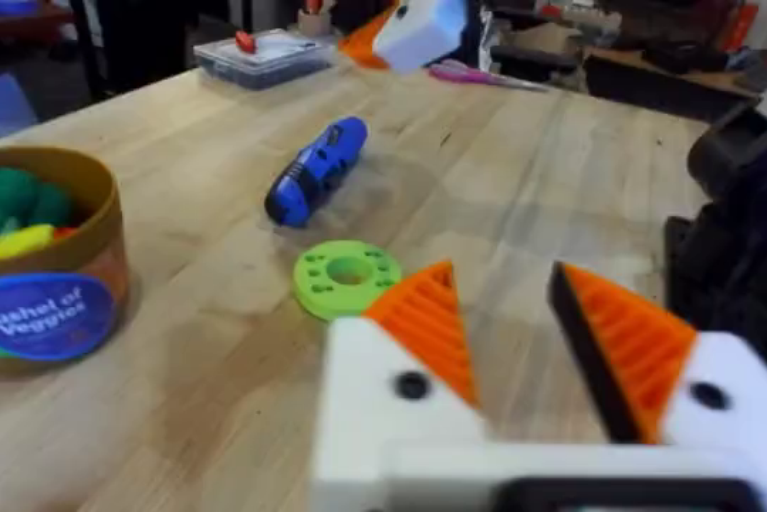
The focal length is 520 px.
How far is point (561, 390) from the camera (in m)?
0.37
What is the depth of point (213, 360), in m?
0.35
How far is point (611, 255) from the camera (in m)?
0.51
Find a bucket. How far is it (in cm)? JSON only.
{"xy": [26, 263], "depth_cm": 27.7}
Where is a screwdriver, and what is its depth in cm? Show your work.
Location: (316, 169)
Edge pixels: (298, 154), (337, 187)
Size in the image = √((337 - 298)² + (187 - 154)²) = 51 px
Physical size ≈ 5.1 cm
Depth = focal length · physical size / size in the image = 520 · 5.1 / 51 = 52.0 cm
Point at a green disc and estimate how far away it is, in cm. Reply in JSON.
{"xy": [348, 275], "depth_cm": 43.5}
